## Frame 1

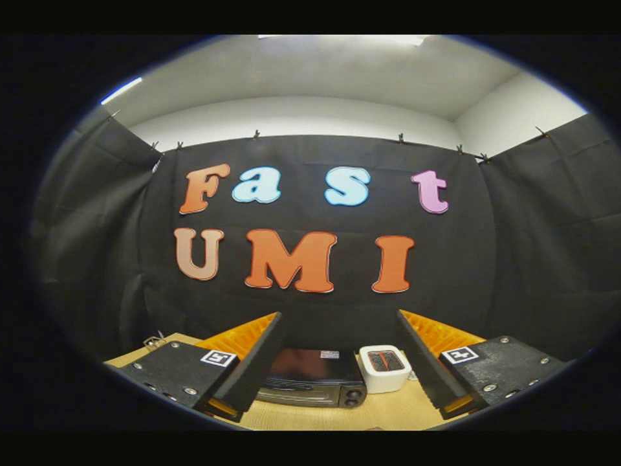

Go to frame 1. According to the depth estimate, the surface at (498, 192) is 27.0 inches from the camera.
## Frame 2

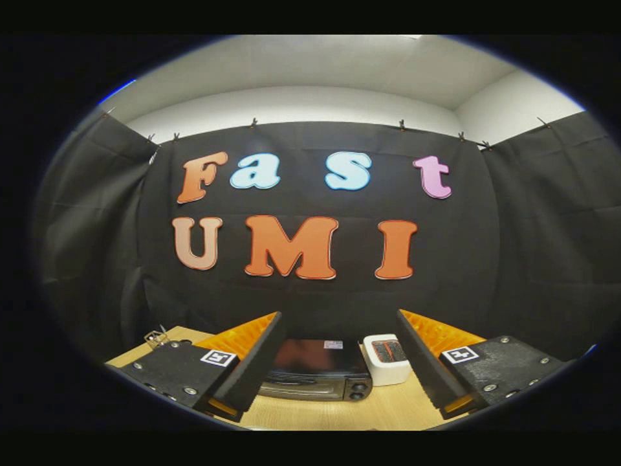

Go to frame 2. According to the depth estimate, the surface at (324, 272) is 29.5 inches from the camera.
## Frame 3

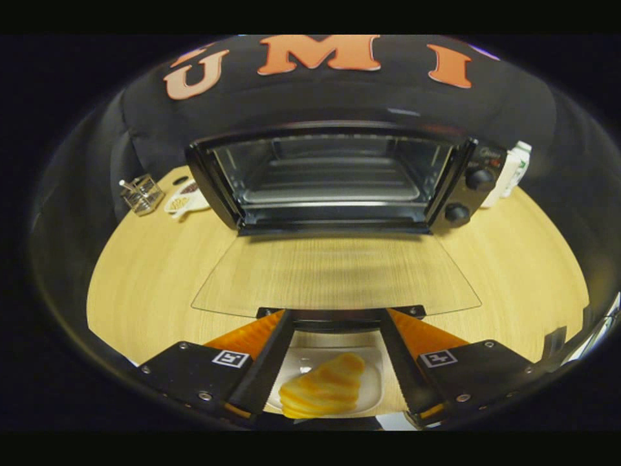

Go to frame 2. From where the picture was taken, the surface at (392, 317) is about 28.0 inches away.
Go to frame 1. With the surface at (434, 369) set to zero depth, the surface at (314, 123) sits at 53.4 inches.
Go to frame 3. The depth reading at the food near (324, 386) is 6.4 inches.
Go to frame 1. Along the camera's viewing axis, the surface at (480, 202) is 28.9 inches out.
